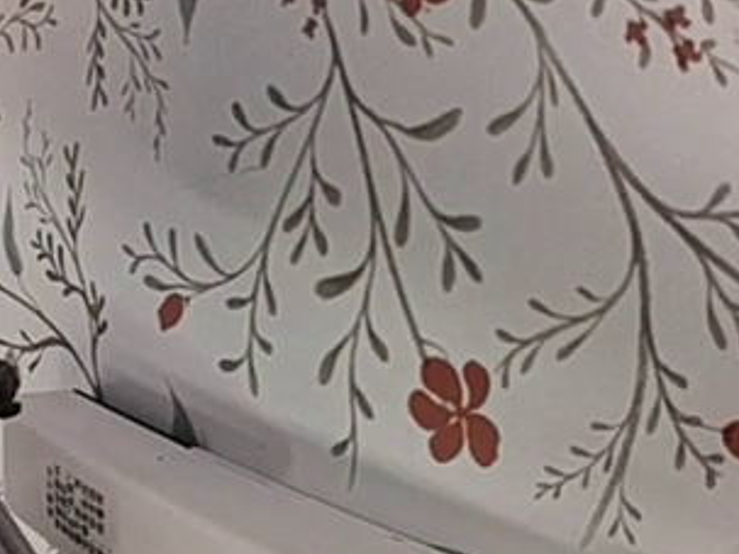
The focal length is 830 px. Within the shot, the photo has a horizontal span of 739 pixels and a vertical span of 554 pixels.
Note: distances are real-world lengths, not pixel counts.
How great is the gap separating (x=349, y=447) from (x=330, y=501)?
0.46 inches

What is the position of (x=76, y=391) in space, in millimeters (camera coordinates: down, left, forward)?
(28, 73, 198)

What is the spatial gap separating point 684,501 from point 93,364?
0.496ft

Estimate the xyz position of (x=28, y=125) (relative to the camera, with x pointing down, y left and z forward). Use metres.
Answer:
(-0.045, 0.104, 0.235)

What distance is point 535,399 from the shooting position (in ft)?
0.398

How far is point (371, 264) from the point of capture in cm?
14.3

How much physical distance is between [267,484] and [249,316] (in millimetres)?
33

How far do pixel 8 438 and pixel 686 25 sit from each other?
16.8 cm

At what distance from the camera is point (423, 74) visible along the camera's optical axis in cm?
13.6

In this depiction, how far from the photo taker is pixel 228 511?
13.9 cm

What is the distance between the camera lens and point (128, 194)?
0.639 feet

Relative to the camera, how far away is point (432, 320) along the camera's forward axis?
0.134 metres

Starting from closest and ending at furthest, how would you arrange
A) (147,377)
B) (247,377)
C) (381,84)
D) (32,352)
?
1. (381,84)
2. (247,377)
3. (147,377)
4. (32,352)

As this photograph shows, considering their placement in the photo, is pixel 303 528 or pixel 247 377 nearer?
pixel 303 528

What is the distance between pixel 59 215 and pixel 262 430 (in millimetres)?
98

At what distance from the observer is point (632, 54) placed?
111 mm

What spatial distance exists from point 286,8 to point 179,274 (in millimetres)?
62

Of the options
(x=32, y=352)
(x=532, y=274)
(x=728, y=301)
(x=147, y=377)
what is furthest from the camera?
(x=32, y=352)

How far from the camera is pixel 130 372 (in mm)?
193

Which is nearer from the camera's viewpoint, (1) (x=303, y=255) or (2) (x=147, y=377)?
(1) (x=303, y=255)

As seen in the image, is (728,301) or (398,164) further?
(398,164)

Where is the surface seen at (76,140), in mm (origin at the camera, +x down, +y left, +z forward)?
(-36, 79, 214)

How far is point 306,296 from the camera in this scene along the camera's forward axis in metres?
0.153
